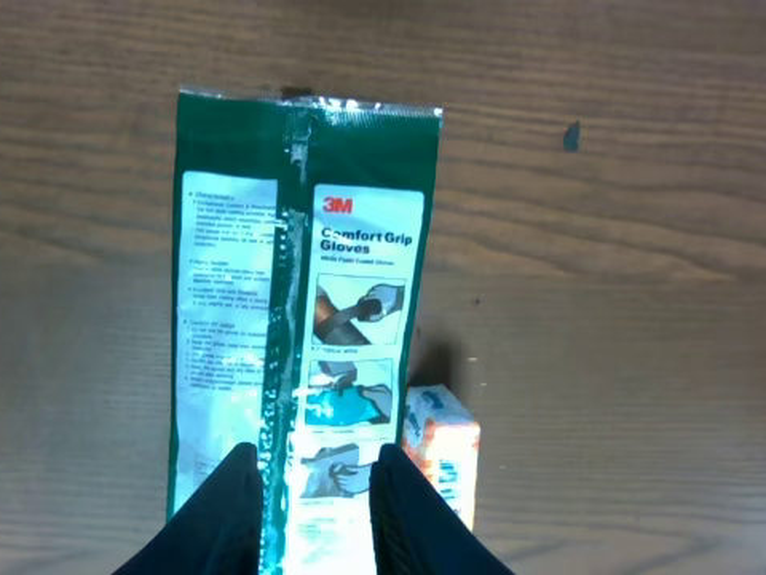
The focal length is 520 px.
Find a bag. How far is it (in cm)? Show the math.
Position in the image: (305, 170)
Edge pixels: (173, 329), (409, 341)
Size in pixels = √((409 - 173)² + (341 - 329)²) = 236 px
Actual size ≈ 13.4 cm
Distance from the camera = focal length × actual size / size in pixels = 520 × 13.4 / 236 = 29.5 cm
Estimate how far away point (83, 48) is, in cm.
26.5
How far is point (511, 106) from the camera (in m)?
0.284
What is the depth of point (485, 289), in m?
0.304
